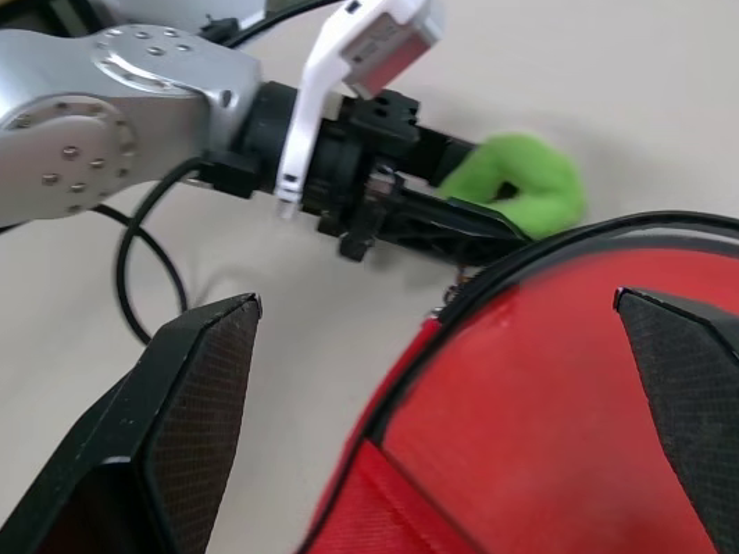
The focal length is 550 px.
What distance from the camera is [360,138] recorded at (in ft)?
0.748

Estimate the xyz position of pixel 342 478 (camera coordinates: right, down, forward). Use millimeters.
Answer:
(-10, 73, 200)

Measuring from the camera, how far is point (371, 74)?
0.213m

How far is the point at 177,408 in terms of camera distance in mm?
68

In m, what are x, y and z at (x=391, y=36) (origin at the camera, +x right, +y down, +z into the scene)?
(0.008, -0.089, 0.199)

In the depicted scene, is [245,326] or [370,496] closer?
[245,326]

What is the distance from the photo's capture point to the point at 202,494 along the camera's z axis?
7.5cm

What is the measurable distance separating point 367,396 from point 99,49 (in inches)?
7.19

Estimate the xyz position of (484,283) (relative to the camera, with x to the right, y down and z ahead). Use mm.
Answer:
(48, 3, 228)

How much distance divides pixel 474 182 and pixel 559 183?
0.038 meters

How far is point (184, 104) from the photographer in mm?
221

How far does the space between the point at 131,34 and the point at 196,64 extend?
0.031m

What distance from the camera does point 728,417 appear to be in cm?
7.1

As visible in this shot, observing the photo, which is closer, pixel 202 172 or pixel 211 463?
pixel 211 463

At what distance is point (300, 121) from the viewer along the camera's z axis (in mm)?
221

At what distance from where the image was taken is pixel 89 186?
0.218 metres

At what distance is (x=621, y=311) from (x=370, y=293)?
0.586ft

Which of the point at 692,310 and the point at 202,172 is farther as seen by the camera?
the point at 202,172

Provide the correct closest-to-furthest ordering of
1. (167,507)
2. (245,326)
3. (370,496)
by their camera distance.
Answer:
(167,507), (245,326), (370,496)

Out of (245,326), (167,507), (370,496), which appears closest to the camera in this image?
(167,507)

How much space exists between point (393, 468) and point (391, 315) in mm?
88

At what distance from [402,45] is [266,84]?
2.86 inches

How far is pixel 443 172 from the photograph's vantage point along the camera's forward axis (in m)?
0.275
